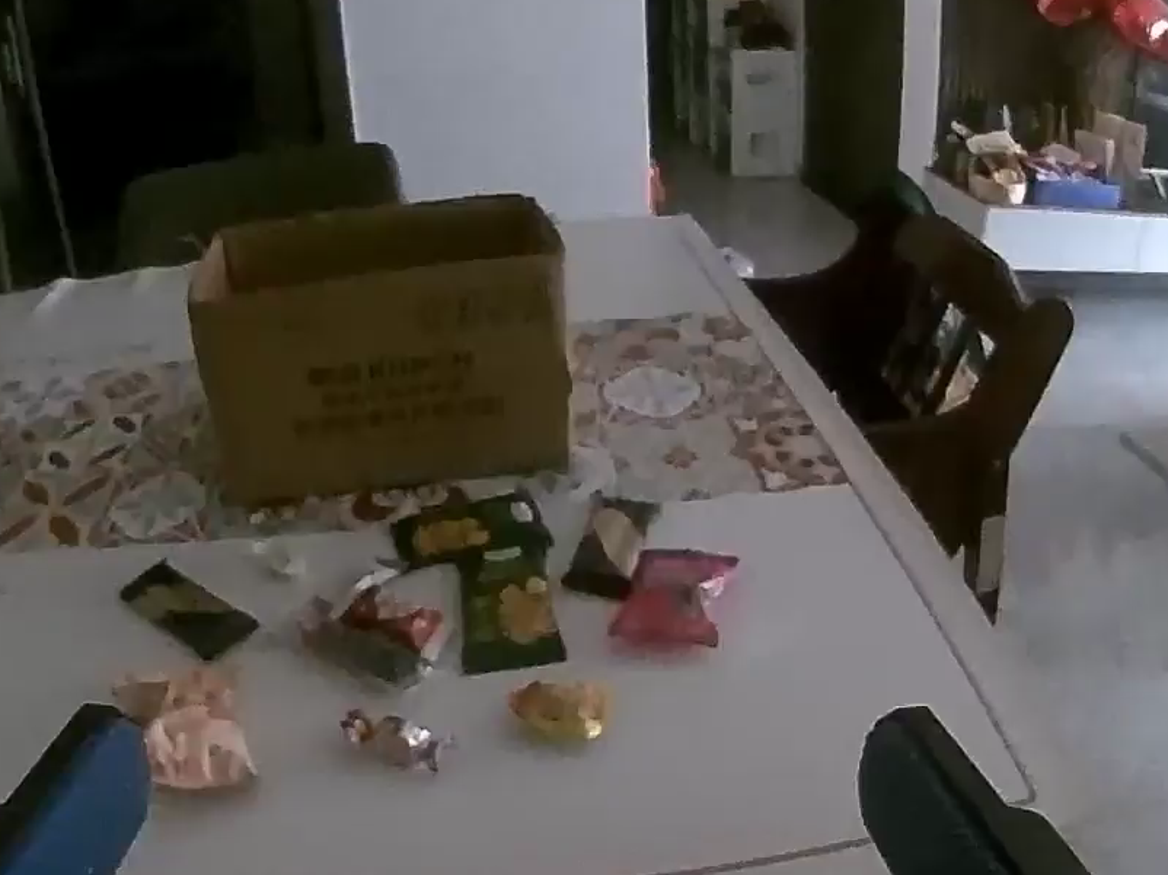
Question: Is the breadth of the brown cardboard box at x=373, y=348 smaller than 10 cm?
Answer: No

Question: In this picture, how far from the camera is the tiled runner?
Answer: 64.6 cm

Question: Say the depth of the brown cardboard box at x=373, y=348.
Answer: 52.5 cm

